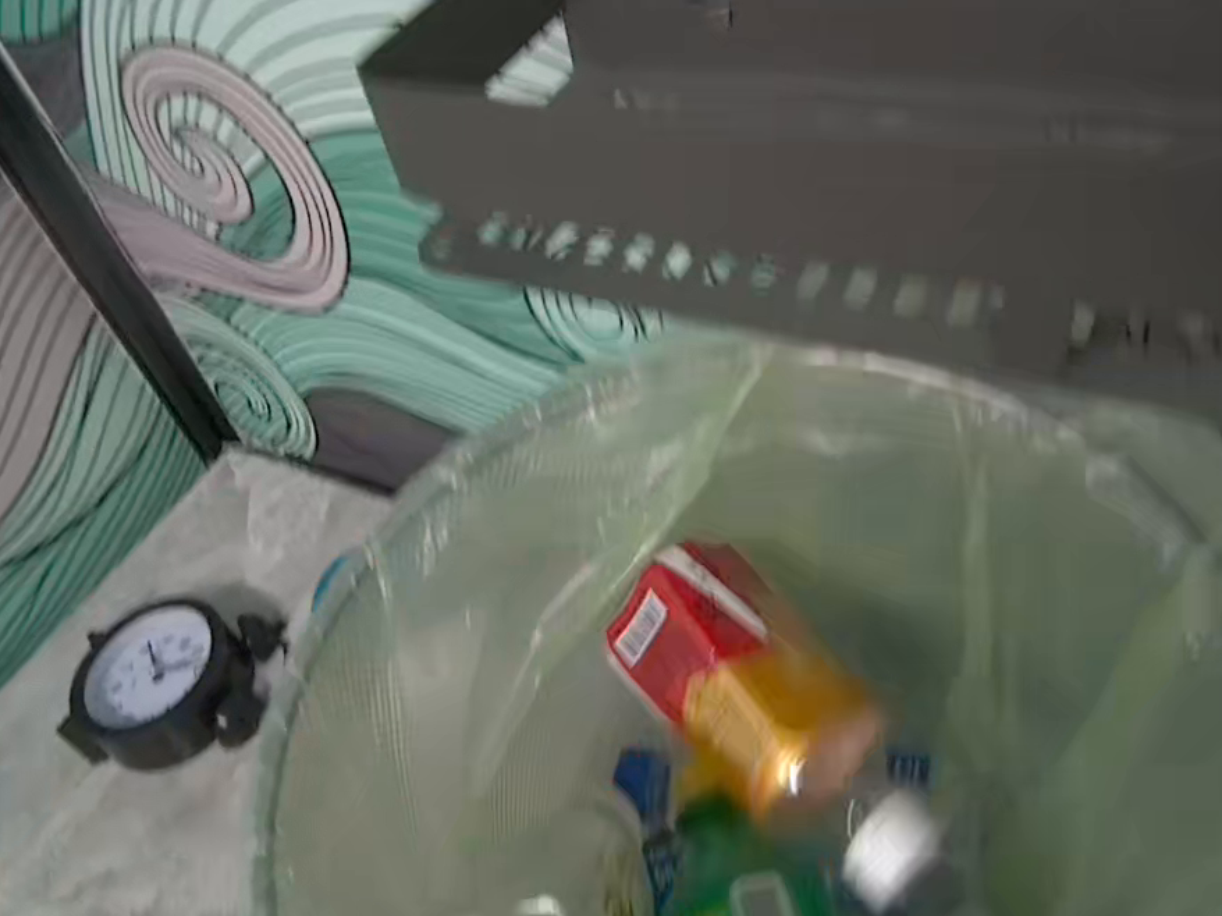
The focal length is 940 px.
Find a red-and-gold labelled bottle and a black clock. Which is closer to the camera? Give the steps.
Red-and-gold labelled bottle: pixel (711, 645), depth ~ 33.6 cm
Black clock: pixel (164, 696), depth ~ 59.9 cm
Depths: 33.6 < 59.9
Closer: red-and-gold labelled bottle
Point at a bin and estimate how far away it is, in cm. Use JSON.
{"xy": [1018, 551], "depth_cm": 29.5}
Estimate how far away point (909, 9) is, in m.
0.299
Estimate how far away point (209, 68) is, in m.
0.538
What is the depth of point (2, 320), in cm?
67.9
